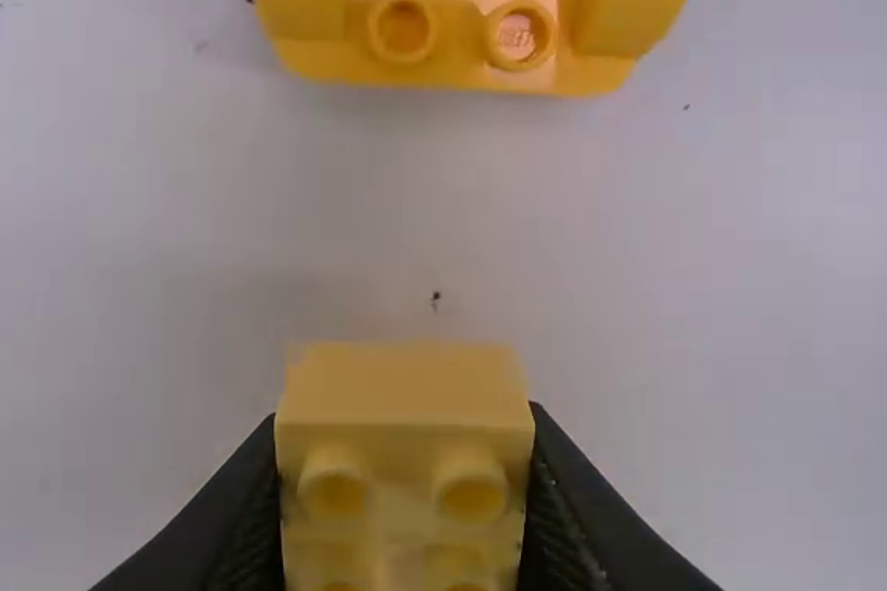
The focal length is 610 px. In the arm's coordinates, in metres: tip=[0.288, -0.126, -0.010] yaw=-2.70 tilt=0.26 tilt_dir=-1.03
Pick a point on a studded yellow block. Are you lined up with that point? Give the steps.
Studded yellow block: at (402, 472)
Spot straight below the gripper: (403, 443)
Gap right in the image ≈ 0.001 m
Gap up in the image ≈ 0.006 m (measured parallel to the ground, though from here the point appears below the landing spot)
Image right, in the arm's axes = (cos(yaw), sin(yaw)) = (cos(-2.70), sin(-2.70)) = (-0.904, -0.427)
Image up, in the arm's axes = (-sin(yaw), cos(yaw)) = (0.427, -0.904)
Move = gap right × image right + gap up × image up = 0.001 × (-0.904, -0.427) + 0.006 × (0.427, -0.904) = (0.002, -0.006) m
Target = tip + move = (0.288, -0.126) + (0.002, -0.006) = (0.290, -0.132) m
Distance to move = √(0.002² + (-0.006)²) = 0.006 m
Lined up (within 0.02 m)? 0.006 < 0.02, so yes
